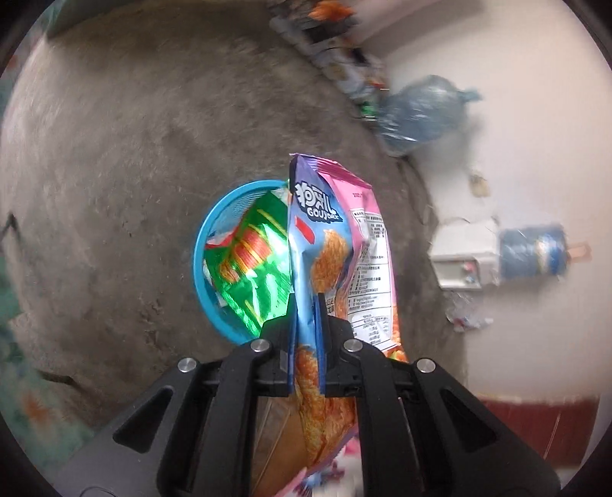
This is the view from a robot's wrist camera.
[request] Point (307, 48) or point (452, 304), farther from camera? Reply in plain English.
[reply] Farther: point (452, 304)
[request] Point (194, 150) or point (372, 83), farther from camera? Reply in plain English.
[reply] Farther: point (372, 83)
[request] Point (267, 94) or point (310, 60), farther from camera? Reply in plain English.
[reply] Farther: point (310, 60)
[request] Does point (254, 130) fall at a range of less than 80 cm from the camera? Reply YES or NO.
[reply] YES
[request] Distance, point (254, 130) to point (310, 60)? No need to be exact. Reply in plain English.
[reply] Just about 46 cm.
